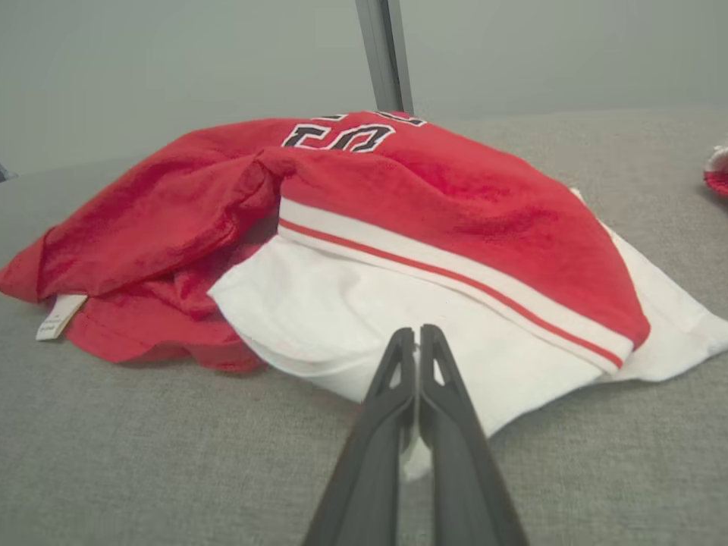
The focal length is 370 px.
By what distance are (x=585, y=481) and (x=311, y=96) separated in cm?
75.3

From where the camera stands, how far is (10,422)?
20.1 centimetres

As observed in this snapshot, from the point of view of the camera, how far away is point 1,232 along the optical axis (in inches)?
15.02

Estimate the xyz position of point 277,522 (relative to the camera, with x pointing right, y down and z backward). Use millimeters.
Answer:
(-33, 93, -136)

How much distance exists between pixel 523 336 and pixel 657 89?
66.2 centimetres

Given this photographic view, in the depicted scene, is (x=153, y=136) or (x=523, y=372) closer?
(x=523, y=372)

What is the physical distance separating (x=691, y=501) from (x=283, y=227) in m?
0.191

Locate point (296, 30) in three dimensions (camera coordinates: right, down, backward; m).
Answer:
(-0.112, -0.403, -0.664)

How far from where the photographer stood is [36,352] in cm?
23.2

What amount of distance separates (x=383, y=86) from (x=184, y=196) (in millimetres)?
558

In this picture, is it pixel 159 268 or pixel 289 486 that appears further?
pixel 159 268

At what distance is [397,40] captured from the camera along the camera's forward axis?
62.7 cm

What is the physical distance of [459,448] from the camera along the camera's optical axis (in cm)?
6.3

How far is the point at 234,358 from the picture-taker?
0.177 metres

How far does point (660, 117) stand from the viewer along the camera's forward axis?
0.981 ft

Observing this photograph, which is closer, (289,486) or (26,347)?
(289,486)

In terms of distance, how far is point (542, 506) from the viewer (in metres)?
0.116

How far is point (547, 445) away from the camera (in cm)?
12.8

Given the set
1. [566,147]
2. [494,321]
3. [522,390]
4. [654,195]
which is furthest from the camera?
[566,147]

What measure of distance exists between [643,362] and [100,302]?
0.954ft

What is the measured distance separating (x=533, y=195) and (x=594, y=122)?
22.8cm

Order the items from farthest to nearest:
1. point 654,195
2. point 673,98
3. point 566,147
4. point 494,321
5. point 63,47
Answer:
point 63,47 > point 673,98 > point 566,147 > point 654,195 > point 494,321

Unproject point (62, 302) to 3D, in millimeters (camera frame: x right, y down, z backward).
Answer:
(-185, 19, -246)
